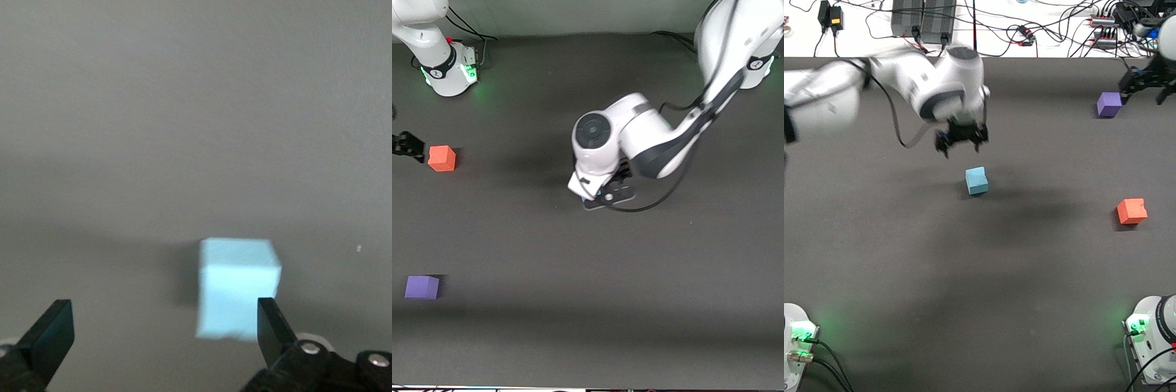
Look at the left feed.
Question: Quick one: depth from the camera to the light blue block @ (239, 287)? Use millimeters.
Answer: 240 mm

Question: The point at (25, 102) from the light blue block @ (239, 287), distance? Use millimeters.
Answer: 246 mm

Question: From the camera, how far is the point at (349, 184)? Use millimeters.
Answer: 282 mm

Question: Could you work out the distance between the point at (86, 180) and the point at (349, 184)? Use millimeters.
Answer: 239 mm

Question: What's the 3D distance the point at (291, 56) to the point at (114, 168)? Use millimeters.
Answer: 181 mm

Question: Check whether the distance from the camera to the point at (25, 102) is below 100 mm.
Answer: No

